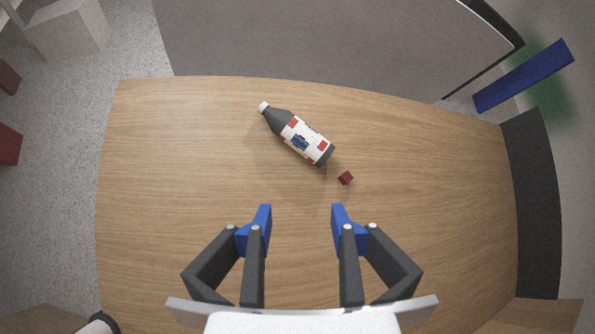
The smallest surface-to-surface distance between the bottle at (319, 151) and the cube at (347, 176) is 5 centimetres.
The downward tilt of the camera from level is 70 deg.
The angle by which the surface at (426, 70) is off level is 90 deg.
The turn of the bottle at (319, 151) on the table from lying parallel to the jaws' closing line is 36 deg.
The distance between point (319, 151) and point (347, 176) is 10 centimetres.
